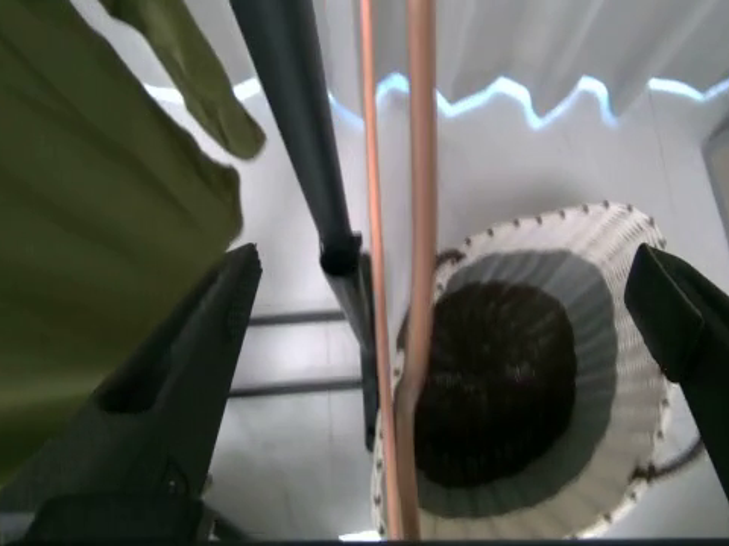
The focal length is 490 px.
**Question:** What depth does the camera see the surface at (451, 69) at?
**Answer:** around 1018 mm

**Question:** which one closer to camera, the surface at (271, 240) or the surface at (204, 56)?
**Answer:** the surface at (204, 56)

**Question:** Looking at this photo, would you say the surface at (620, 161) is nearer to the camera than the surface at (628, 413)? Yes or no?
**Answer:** no

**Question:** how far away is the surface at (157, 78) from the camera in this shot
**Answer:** around 1085 mm

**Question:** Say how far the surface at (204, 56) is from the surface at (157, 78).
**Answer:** around 759 mm

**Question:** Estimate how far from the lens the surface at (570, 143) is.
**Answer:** around 1100 mm

